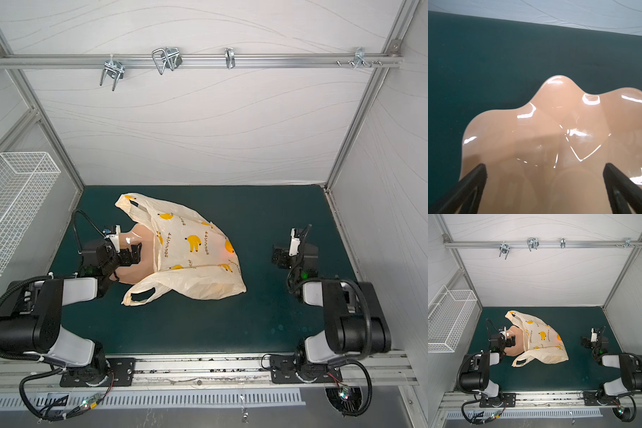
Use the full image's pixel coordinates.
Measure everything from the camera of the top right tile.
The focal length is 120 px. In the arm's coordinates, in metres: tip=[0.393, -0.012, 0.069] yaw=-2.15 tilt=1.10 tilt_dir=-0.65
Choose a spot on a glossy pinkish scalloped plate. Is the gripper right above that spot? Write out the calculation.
Glossy pinkish scalloped plate: pixel (560, 114)
Spot straight below the gripper: (539, 180)
Offset right in the picture: about 0.022 m
Offset up in the picture: about 0.066 m
Picture right, in the arm's axes = (cos(yaw), sin(yaw)) = (cos(-2.15), sin(-2.15)) = (-0.547, -0.837)
Picture up, in the arm's axes = (-sin(yaw), cos(yaw)) = (0.837, -0.547)
Move = offset right * picture right + offset up * picture up = 0.022 * (-0.547, -0.837) + 0.066 * (0.837, -0.547) = (0.043, -0.055) m
Goal = tip + move = (0.393, -0.012) + (0.043, -0.055) = (0.436, -0.067) m
Length of the move = sqrt(0.043^2 + (-0.055)^2) = 0.070 m
Lined up (within 0.02 m)? 0.070 >= 0.02, so no
